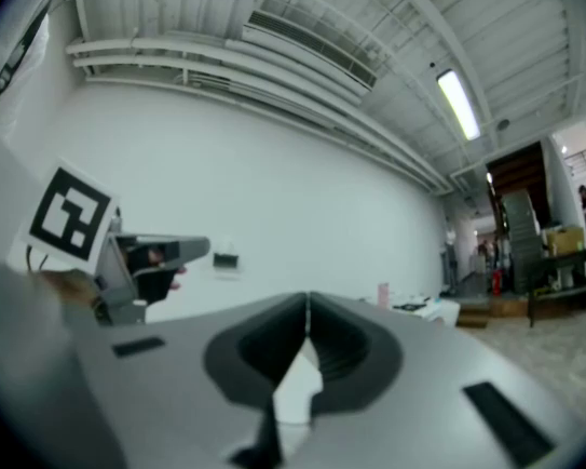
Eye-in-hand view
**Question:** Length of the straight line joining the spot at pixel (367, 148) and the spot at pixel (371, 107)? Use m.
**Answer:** ~0.56m

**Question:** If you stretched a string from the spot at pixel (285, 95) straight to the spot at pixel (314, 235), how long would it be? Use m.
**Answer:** ~1.33m

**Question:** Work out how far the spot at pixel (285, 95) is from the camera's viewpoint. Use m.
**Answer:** ~1.17m

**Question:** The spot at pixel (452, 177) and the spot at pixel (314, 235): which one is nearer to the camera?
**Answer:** the spot at pixel (314, 235)

